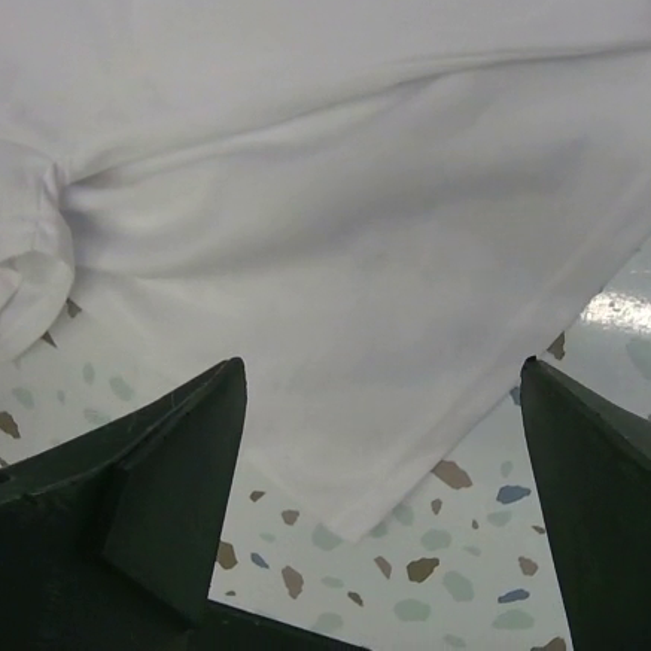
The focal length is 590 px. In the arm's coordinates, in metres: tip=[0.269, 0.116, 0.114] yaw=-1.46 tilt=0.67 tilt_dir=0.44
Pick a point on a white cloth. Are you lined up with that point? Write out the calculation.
White cloth: pixel (334, 163)
Going straight down, the gripper lands at: (446, 287)
Gap right in the image ≈ -0.048 m
Gap up in the image ≈ 0.051 m
Image right, in the arm's axes = (cos(yaw), sin(yaw)) = (cos(-1.46), sin(-1.46)) = (0.111, -0.994)
Image up, in the arm's axes = (-sin(yaw), cos(yaw)) = (0.994, 0.111)
Move = gap right × image right + gap up × image up = -0.048 × (0.111, -0.994) + 0.051 × (0.994, 0.111) = (0.045, 0.053) m
Target = tip + move = (0.269, 0.116) + (0.045, 0.053) = (0.314, 0.169) m
Length of the move = √(0.045² + 0.053²) = 0.070 m
Lined up (within 0.02 m)? 0.070 ≥ 0.02, so no
